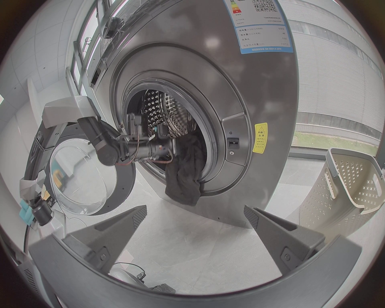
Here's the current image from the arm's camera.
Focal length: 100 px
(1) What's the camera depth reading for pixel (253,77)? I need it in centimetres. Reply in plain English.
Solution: The camera is 10.0 cm from pixel (253,77).
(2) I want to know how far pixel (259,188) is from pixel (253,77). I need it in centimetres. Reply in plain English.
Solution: My estimate is 21.7 cm.
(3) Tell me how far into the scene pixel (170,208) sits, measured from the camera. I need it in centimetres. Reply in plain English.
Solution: Its depth is about 61.1 cm.
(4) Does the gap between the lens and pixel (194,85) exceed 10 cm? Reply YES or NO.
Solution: YES
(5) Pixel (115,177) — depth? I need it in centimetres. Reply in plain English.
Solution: It's 35.6 cm away.
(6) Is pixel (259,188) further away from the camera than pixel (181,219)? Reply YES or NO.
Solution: NO
